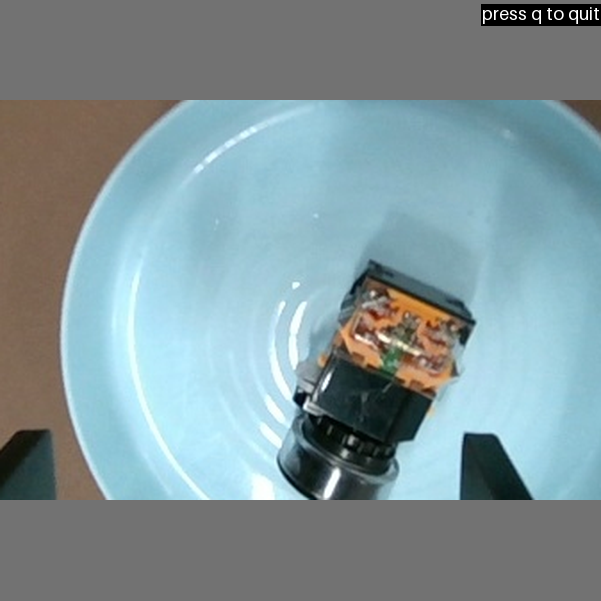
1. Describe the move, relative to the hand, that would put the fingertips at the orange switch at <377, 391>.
right by 0.031 meters / up by 0.010 meters / forward by 0.028 meters
